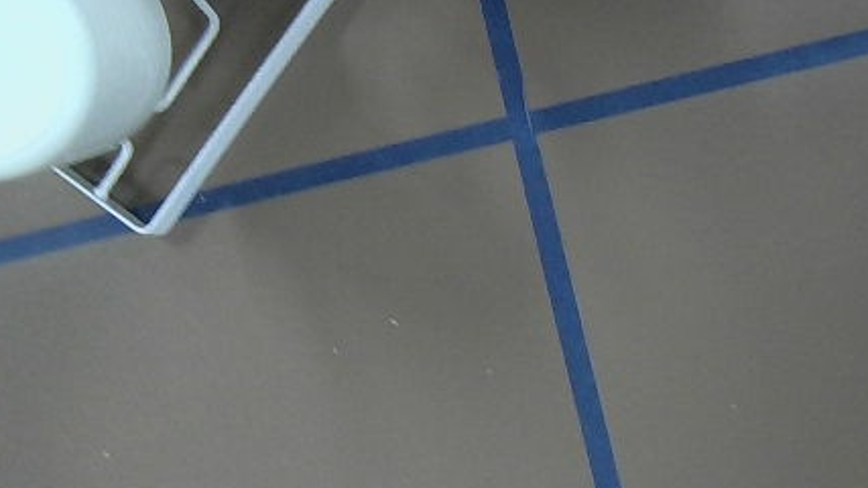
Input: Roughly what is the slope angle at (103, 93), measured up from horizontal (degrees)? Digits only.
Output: 78
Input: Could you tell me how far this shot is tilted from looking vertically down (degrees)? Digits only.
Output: 9
